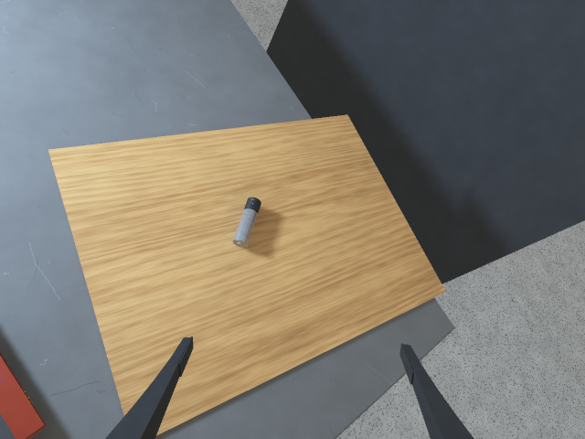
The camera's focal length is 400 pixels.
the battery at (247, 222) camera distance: 38cm
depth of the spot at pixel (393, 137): 85cm
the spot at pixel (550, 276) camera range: 158cm
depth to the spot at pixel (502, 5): 61cm
